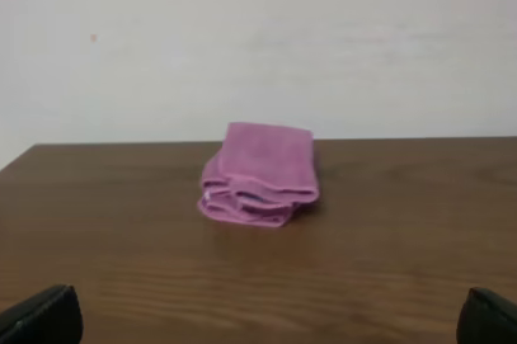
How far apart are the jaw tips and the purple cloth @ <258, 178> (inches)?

13.8

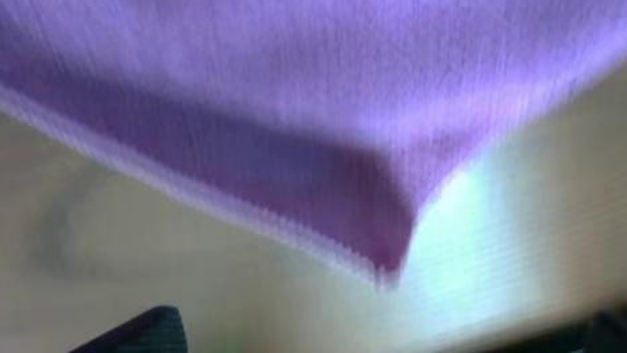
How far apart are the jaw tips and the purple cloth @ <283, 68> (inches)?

3.6

